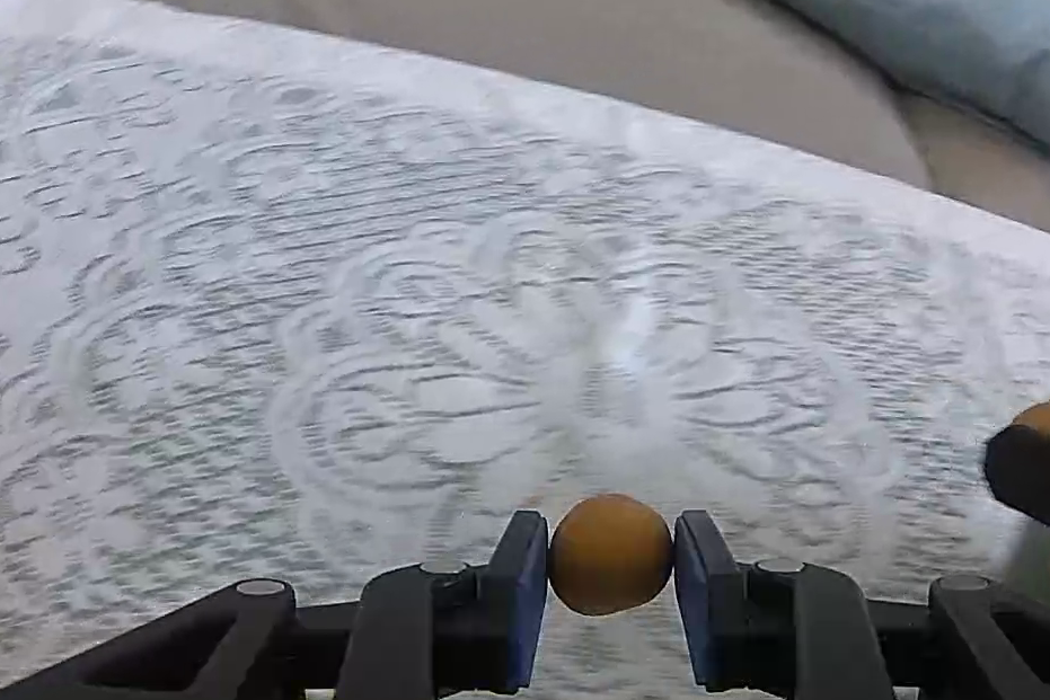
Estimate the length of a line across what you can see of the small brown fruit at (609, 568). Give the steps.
Real span ~ 2.2 cm
Opposite edges: (608, 614), (612, 493)
Span in the image = sqrt((612 - 608)**2 + (614 - 493)**2) = 121 px
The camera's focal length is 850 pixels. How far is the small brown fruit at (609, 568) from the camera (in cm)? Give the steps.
Depth = focal length * real span / span in the image = 850 * 2.2 / 121 = 15.5 cm
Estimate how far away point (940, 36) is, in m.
0.72
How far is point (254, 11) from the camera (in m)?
0.55
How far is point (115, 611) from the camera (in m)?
0.21
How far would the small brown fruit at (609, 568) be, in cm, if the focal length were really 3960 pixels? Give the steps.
Depth = focal length * real span / span in the image = 3960 * 2.2 / 121 = 72.0 cm
